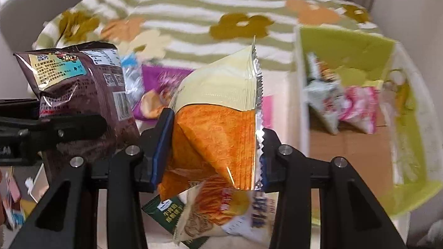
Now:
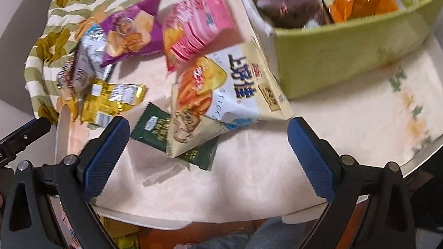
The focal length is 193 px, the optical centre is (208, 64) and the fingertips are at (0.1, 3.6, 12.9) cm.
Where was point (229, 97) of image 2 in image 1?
[246, 224]
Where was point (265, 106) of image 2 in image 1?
[267, 237]
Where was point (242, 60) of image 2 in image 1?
[264, 194]
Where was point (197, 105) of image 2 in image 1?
[218, 219]
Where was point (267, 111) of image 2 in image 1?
[266, 241]
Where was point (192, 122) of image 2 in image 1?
[206, 227]
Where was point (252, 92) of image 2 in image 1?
[262, 224]
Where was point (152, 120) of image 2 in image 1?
[166, 202]
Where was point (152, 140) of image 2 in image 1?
[161, 219]
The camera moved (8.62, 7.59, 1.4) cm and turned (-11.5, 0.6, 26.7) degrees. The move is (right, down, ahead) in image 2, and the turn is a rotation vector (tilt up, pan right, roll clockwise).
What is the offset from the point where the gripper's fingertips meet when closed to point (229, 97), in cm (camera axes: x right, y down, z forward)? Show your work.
Match in image 1: (246, 224)
Lens distortion: too large to triangulate
Depth by eye ≈ 16.6 cm
Right of the camera = (x - centre x) × depth / focal length = (229 - 208) × 16.6 / 193 = 1.8 cm
Down from the camera = (y - centre y) × depth / focal length = (97 - 64) × 16.6 / 193 = 2.8 cm
From the fingertips = (right, down, depth) - fingertips = (1.8, 2.8, 16.6) - (0.1, 3.6, 12.9) = (1.7, -0.8, 3.7) cm
Between the fingers? no
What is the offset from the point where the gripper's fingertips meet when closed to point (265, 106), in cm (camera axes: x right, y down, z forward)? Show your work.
Match in image 1: (267, 237)
Lens distortion: too large to triangulate
Depth by eye ≈ 15.3 cm
Right of the camera ≈ 4.8 cm
Down from the camera ≈ 3.5 cm
From the fingertips = (right, down, depth) - fingertips = (4.8, 3.5, 15.3) - (0.1, 3.6, 12.9) = (4.7, -0.1, 2.4) cm
Between the fingers? no
